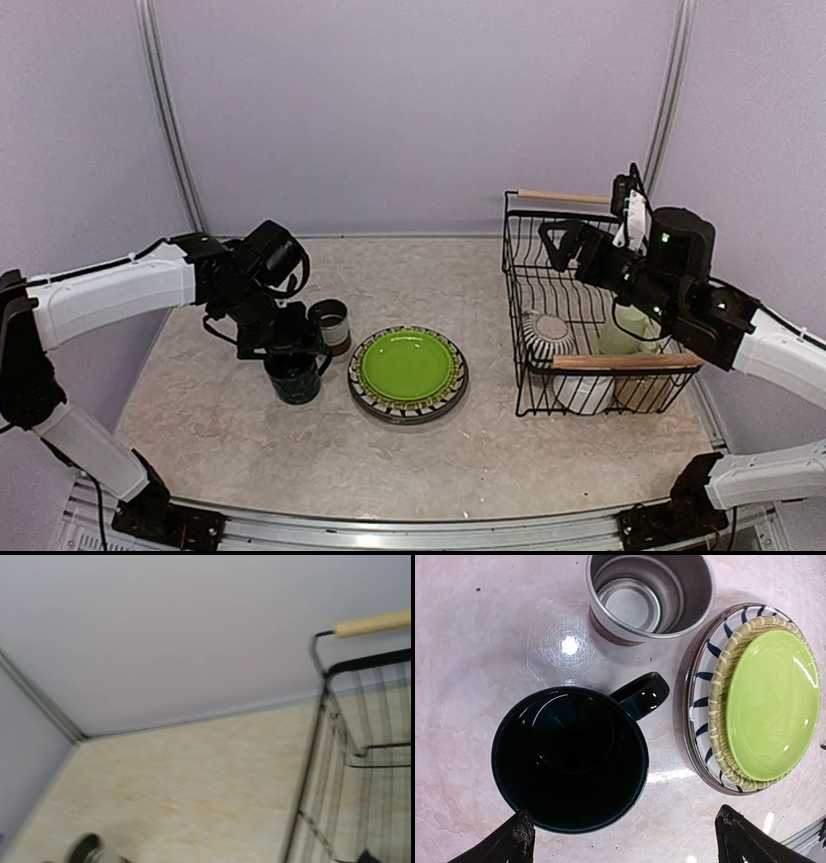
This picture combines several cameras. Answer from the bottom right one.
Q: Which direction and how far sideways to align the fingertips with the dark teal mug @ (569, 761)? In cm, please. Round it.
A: 5 to the left
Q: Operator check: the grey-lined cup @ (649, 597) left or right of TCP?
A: right
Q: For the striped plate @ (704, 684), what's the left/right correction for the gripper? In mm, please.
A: 67 to the right
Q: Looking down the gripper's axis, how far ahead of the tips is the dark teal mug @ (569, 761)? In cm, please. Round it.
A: 9
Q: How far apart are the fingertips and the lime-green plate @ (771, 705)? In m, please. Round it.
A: 0.19
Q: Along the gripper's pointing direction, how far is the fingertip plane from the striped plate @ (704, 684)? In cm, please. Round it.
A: 11
